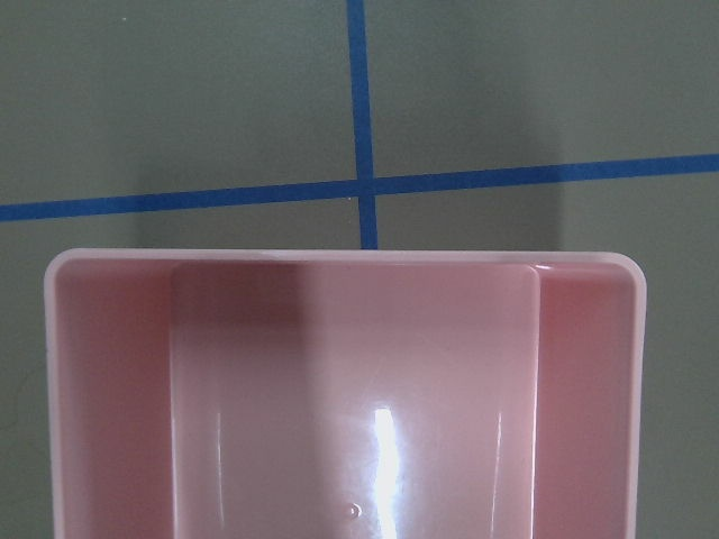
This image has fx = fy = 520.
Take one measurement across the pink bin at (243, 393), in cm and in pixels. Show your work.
Actual size: about 24.5 cm
Edge pixels: (49, 394), (639, 394)
Apparent size = 639 - 49 = 590 px
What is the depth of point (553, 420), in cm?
29.5
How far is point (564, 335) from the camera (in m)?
0.279
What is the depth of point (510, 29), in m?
0.299
